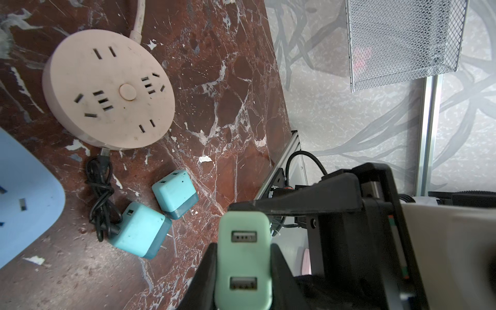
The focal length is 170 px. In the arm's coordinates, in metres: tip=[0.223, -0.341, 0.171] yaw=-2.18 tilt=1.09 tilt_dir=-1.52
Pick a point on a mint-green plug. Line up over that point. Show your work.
Mint-green plug: pixel (243, 268)
Going straight down, the gripper lands at: (126, 220)
Gap right in the picture ≈ -0.014 m (as if seen from straight overhead; perspective puts the point's pixel right of the landing spot)
Gap up in the picture ≈ 0.000 m
Picture right, in the arm's axes = (cos(yaw), sin(yaw)) = (cos(-2.18), sin(-2.18)) = (-0.572, -0.820)
Picture up, in the arm's axes = (-sin(yaw), cos(yaw)) = (0.820, -0.572)
Move = gap right * picture right + gap up * picture up = -0.014 * (-0.572, -0.820) + 0.000 * (0.820, -0.572) = (0.008, 0.011) m
New position = tip + move = (0.223, -0.341) + (0.008, 0.011) = (0.231, -0.330) m
Distance to move = sqrt(0.008^2 + 0.011^2) = 0.014 m
Lined up before moving (within 0.02 m)? 0.014 < 0.02, so yes
